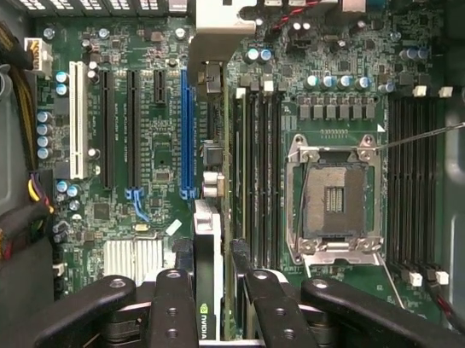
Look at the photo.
As the camera sees it, getting the motherboard at (150, 153) to the gpu at (208, 237) takes a move of 3.8 cm right, 3.2 cm down and 12.3 cm back.
To reach the horizontal middle of the picture, the processor socket must slide left.
toward the gpu, the camera-relative depth direction for the processor socket: closer
